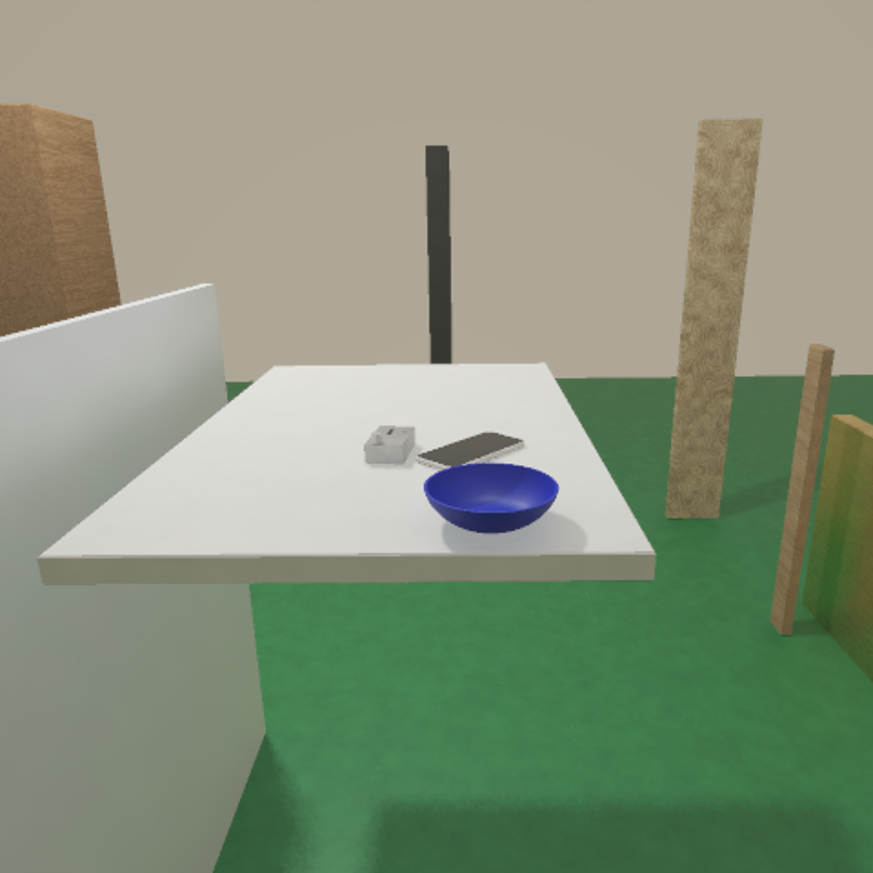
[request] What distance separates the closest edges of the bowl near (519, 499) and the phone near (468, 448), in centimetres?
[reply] 7.8
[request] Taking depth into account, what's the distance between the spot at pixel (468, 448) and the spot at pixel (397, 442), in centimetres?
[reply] 9.3
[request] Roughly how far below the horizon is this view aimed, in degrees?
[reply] 18
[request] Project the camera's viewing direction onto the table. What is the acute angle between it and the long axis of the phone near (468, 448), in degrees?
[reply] 45
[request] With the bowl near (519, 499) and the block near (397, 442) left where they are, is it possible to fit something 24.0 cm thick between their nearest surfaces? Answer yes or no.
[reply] No
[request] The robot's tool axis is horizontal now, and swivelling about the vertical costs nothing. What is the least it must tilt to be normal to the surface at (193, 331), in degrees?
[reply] 0
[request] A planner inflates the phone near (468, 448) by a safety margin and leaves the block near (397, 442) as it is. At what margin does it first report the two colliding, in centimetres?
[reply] 1.3
